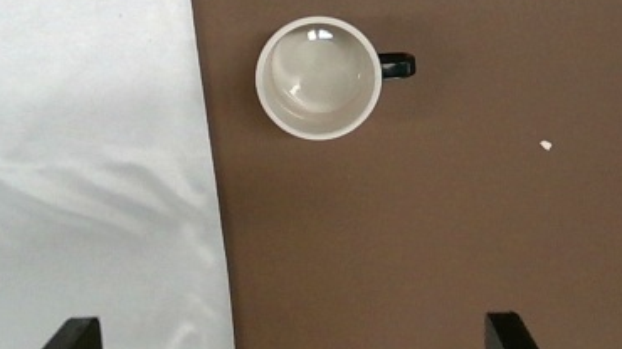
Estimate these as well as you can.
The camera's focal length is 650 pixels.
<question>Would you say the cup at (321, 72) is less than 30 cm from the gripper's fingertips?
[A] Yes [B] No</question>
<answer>[B]</answer>
